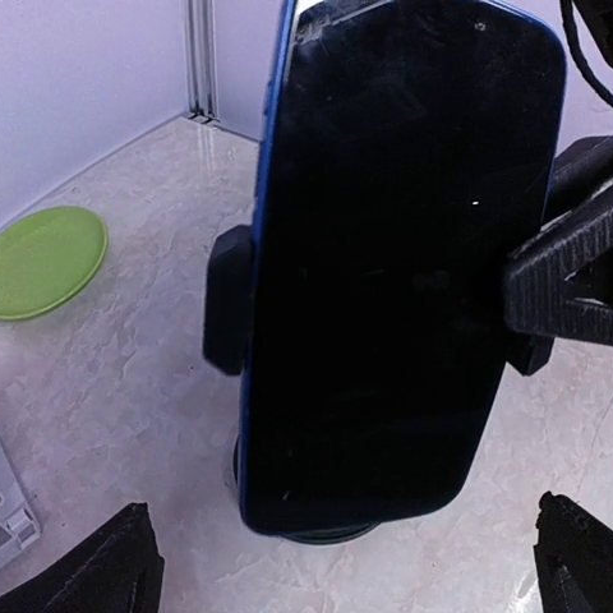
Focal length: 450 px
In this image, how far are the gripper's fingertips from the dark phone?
Around 9.2 cm

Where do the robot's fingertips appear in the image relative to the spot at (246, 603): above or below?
Above

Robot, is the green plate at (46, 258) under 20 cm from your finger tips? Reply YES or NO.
NO

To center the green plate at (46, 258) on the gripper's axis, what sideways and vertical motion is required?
Left: 28.6 cm, then down: 3.4 cm

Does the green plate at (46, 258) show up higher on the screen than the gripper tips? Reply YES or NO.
YES

